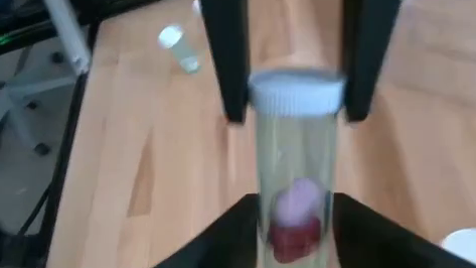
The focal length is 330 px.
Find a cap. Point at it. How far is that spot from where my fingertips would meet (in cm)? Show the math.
Where the fingertips would meet: pixel (300, 205), depth: about 10.9 cm
Cap: pixel (292, 91), depth: about 8.1 cm
Ahead = object depth - fingertip depth = 8.1 - 10.9 = -2.8 cm
Right of the fingertips: about -0.5 cm
Down from the fingertips: about -3.3 cm
Distance = sqrt(ahead^2 + right^2 + down^2) = sqrt((-2.8)^2 + (-0.5)^2 + (-3.3)^2) = 4.4 cm
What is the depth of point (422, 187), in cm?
28.7
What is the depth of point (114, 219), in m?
0.366
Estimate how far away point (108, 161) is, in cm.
40.5
